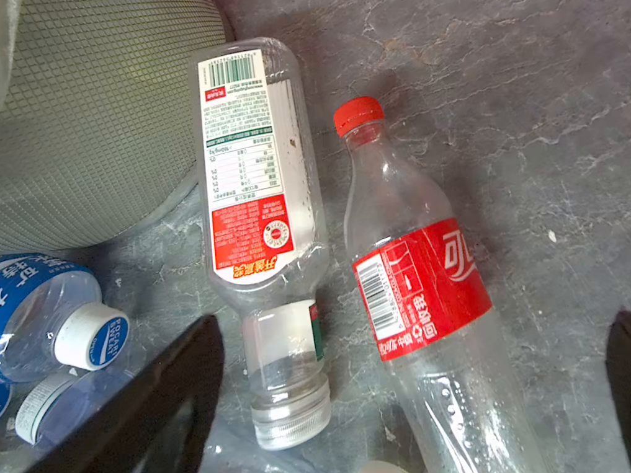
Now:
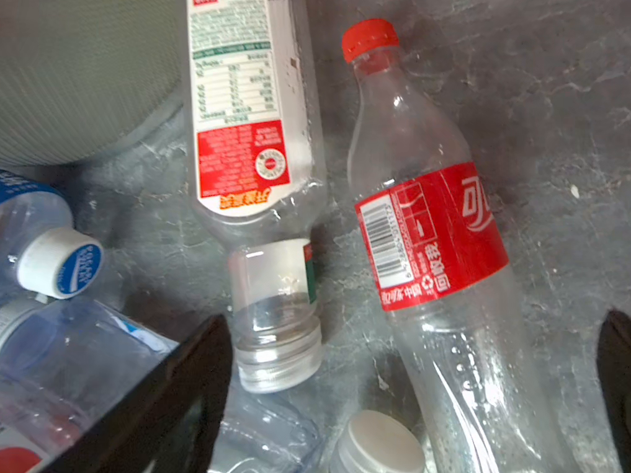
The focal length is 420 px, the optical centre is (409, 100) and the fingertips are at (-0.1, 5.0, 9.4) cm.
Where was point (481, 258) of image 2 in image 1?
[464, 306]
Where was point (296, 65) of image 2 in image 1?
[296, 144]
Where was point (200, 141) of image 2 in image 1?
[214, 219]
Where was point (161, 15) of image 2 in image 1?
[178, 107]
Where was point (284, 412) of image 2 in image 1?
[300, 467]
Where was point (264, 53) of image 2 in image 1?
[266, 137]
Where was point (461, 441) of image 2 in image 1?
out of view
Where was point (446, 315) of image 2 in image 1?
[435, 360]
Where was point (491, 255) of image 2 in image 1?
[473, 302]
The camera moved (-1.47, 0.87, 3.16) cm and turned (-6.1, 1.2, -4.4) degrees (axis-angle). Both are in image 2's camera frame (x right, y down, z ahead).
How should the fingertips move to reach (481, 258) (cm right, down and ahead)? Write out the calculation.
Same point in image 1: (464, 306)
Lens distortion: small
Corrected for the turn = (464, 306) rotated by (6.1, -1.2, 4.4) degrees = (439, 256)
Disparity in x = 439 - 481 = -42 px
Pixels from centre = 439 - 409 = 30 px
Depth = (focal length * move right - pixels from centre * move ahead) / disparity = (420 * (-1.47) - 30 * 3.16) / (-42) = (-617.4 - 94.8) / (-42) = -712.2 / (-42) = 17.0 cm
Right of the camera ~ 2.9 cm
Down from the camera ~ 6.0 cm
From the fingertips = (right, down, depth) - fingertips = (2.9, 6.0, 17.0) - (-0.1, 5.0, 9.4) = (3.0, 1.0, 7.6) cm
Between the fingers? no
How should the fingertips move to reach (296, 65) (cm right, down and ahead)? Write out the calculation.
Same point in image 1: (296, 144)
Lens distortion: small, but non-square pixels can throw off triangulation
Depth ~ 21.1 cm
Right of the camera = (x - centre x) * depth / focal length = (296 - 409) * 21.1 / 420 = -5.7 cm
Down from the camera = (y - centre y) * depth / focal length = (65 - 100) * 21.1 / 420 = -1.8 cm
From the fingertips = (right, down, depth) - fingertips = (-5.7, -1.8, 21.1) - (-0.1, 5.0, 9.4) = (-5.6, -6.8, 11.7) cm
Between the fingers? no
